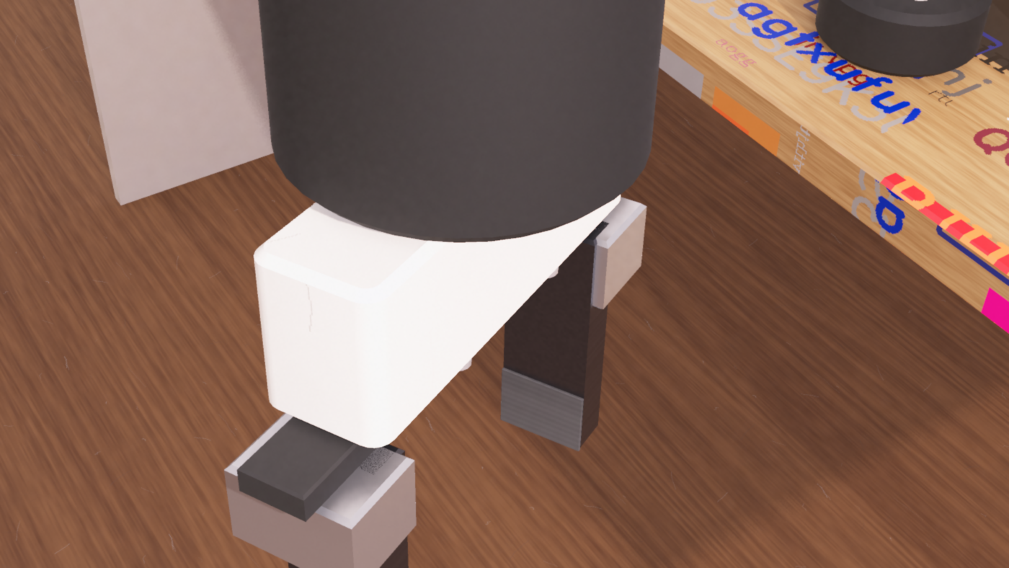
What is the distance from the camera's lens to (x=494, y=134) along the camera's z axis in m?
0.215

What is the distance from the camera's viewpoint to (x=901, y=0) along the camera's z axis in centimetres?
67.2

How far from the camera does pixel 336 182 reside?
0.228 meters

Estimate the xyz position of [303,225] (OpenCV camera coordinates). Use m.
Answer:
(-0.034, -0.010, 0.234)

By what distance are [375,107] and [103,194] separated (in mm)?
1836

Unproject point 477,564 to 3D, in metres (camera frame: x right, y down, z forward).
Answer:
(-0.029, 0.300, 1.501)

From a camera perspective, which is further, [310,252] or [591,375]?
[591,375]

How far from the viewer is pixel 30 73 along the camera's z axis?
2.189 metres

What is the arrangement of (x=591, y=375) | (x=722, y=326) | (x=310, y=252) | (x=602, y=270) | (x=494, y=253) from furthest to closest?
(x=722, y=326)
(x=591, y=375)
(x=602, y=270)
(x=494, y=253)
(x=310, y=252)

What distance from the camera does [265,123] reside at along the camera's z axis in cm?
200.7

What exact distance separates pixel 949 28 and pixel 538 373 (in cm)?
41.6

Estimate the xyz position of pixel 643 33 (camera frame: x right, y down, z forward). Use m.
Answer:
(0.022, -0.040, 0.223)

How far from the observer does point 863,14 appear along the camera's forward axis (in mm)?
671

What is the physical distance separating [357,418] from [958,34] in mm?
517

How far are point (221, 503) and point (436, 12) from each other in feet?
4.644

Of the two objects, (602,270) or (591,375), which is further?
(591,375)

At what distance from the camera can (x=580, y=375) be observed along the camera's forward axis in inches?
12.78

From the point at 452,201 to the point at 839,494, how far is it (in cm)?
143.7

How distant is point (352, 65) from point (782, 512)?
141.9cm

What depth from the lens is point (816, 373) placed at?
5.663 feet

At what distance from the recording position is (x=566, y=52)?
0.211 m

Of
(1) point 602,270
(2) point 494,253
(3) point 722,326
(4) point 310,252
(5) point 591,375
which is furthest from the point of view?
(3) point 722,326

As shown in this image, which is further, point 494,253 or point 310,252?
point 494,253
